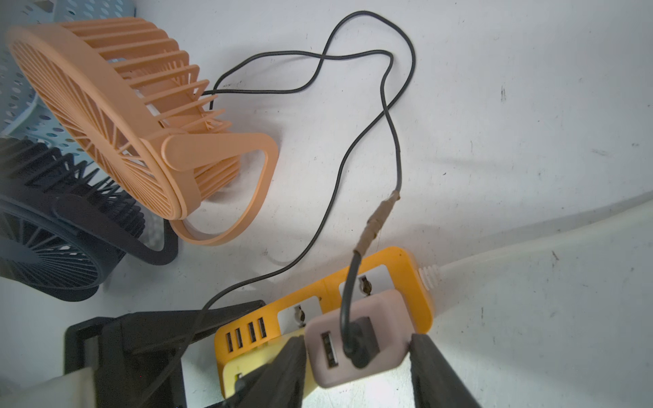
Question: Left or right of the gripper: the pink adapter at x=387, y=348?
Answer: For the pink adapter at x=387, y=348, it's right.

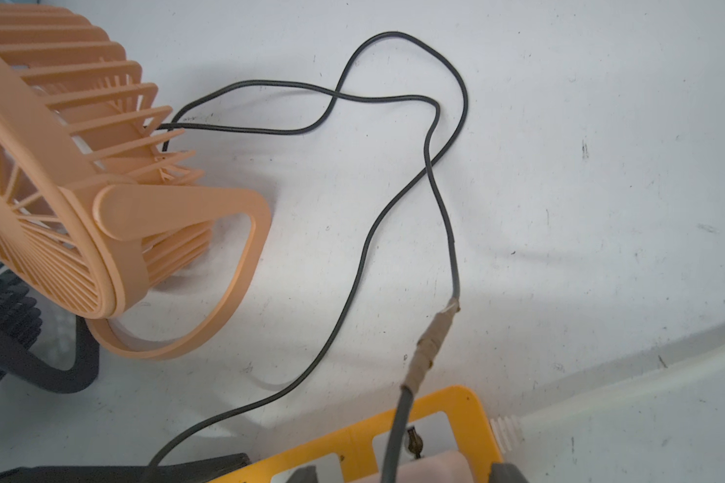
Question: Left or right of the gripper: the orange fan at x=16, y=161?
Answer: For the orange fan at x=16, y=161, it's left.

